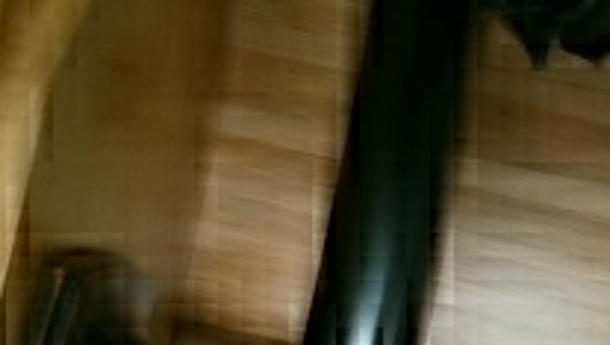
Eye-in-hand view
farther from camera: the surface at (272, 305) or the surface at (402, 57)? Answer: The surface at (272, 305)
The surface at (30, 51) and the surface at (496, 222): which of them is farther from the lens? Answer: The surface at (496, 222)
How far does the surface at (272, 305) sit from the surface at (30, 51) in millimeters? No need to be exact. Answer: Roughly 101 millimeters
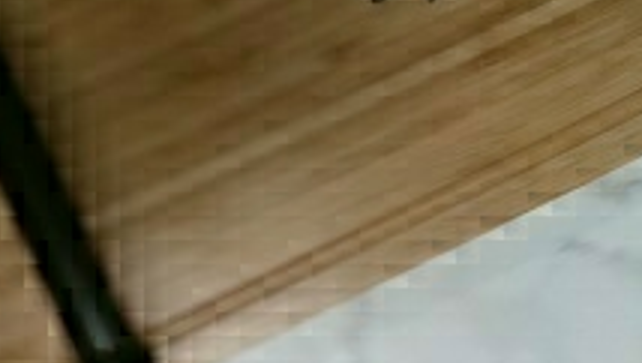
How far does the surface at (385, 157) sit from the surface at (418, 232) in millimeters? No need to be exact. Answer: Roughly 34 millimeters
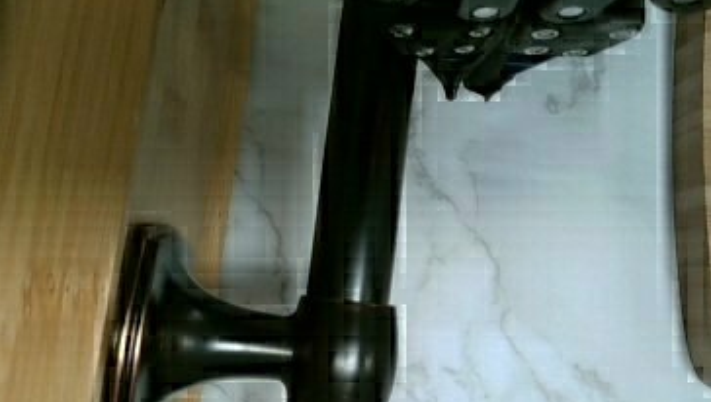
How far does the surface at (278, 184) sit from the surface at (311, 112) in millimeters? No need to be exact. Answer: Roughly 31 millimeters
